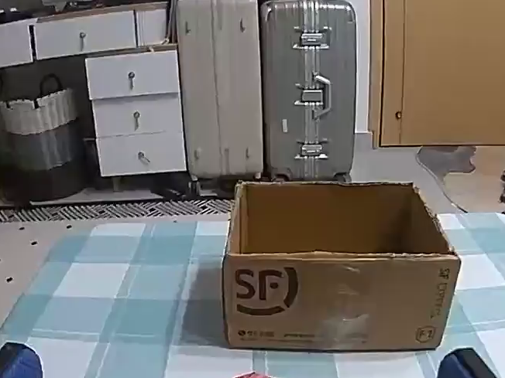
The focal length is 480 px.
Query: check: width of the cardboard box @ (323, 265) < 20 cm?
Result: no
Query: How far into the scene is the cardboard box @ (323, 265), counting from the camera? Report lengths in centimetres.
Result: 47 cm
